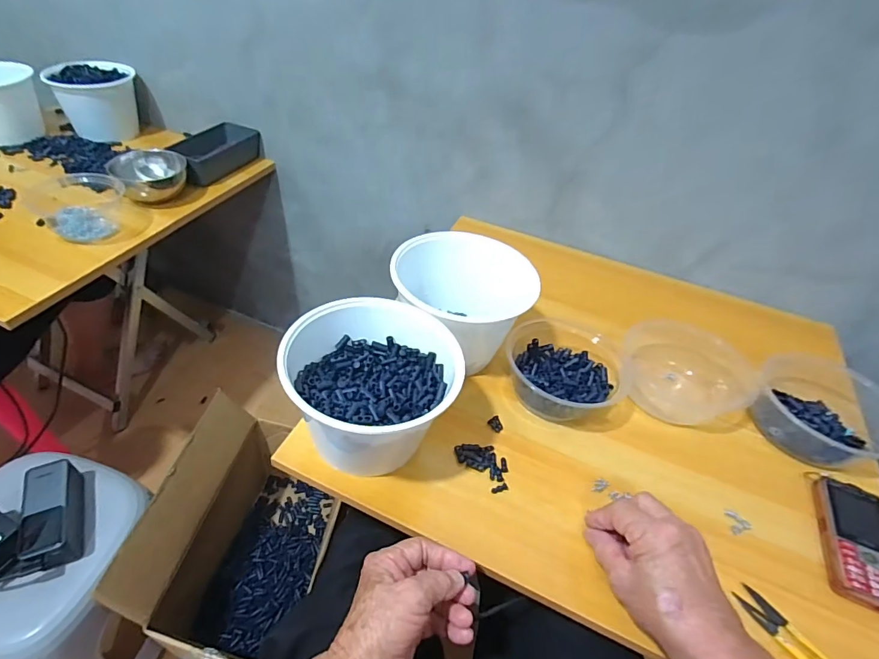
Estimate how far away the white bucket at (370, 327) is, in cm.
46.1
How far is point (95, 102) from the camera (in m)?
0.883
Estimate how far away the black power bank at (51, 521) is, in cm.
58.8
